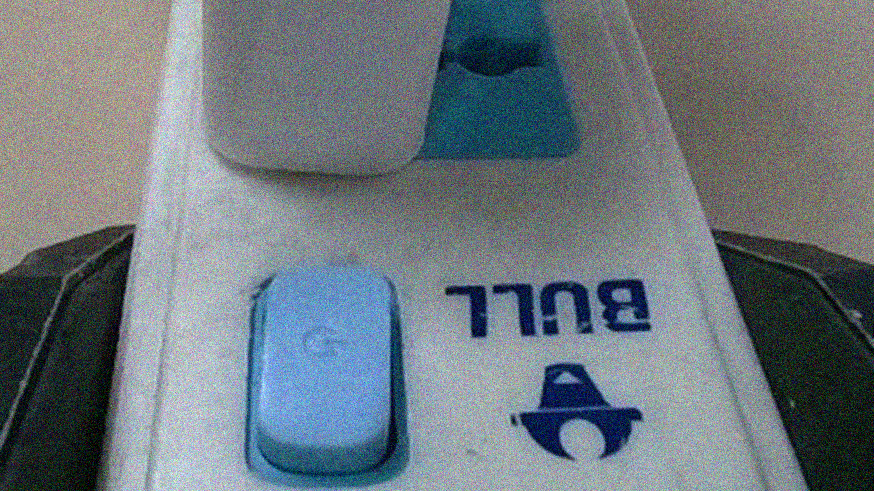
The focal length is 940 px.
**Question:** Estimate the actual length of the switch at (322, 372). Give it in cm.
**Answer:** approximately 1.7 cm

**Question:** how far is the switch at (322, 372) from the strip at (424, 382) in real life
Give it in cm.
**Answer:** approximately 0.9 cm

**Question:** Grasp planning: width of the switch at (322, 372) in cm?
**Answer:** approximately 1.0 cm

